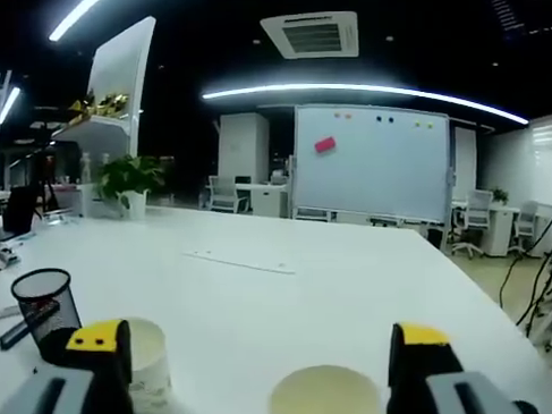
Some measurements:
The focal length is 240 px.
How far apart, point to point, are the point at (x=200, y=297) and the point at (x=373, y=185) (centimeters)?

approximately 108.3cm

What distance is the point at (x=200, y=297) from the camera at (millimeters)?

approximately 381mm

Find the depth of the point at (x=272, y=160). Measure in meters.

approximately 6.152m

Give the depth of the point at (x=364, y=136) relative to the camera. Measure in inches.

approximately 46.7in

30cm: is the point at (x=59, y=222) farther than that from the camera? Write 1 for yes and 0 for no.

1

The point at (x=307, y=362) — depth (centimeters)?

approximately 23.9cm

